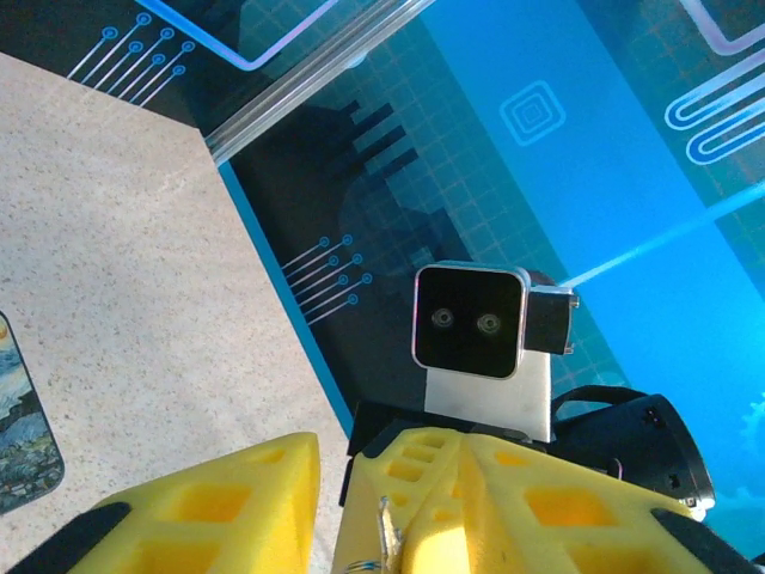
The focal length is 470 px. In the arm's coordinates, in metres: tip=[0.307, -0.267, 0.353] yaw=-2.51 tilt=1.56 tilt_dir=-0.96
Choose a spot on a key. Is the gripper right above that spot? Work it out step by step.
Key: pixel (389, 538)
Spot straight below the gripper: left of the image
Error right in the image ≈ 0.016 m
Error up in the image ≈ -0.005 m
Image right, in the arm's axes = (cos(yaw), sin(yaw)) = (cos(-2.51), sin(-2.51)) = (-0.807, -0.590)
Image up, in the arm's axes = (-sin(yaw), cos(yaw)) = (0.590, -0.807)
Move = error right × image right + error up × image up = 0.016 × (-0.807, -0.590) + (-0.005) × (0.590, -0.807) = (-0.016, -0.005) m
New position = tip + move = (0.307, -0.267) + (-0.016, -0.005) = (0.291, -0.272) m
Distance to move = √((-0.016)² + (-0.005)²) = 0.017 m
Lined up (within 0.02 m)? 0.017 < 0.02, so yes
